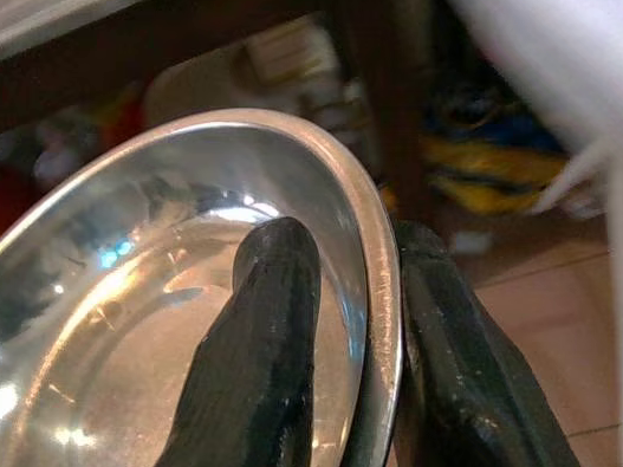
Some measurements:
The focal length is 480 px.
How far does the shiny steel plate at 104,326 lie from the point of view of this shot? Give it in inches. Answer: 6.6
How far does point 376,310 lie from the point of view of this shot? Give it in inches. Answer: 2.9
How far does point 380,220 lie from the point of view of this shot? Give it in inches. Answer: 3.5
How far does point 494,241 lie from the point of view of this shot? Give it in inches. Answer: 36.4
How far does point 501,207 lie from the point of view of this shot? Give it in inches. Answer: 33.0
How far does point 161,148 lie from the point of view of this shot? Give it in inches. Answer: 6.1
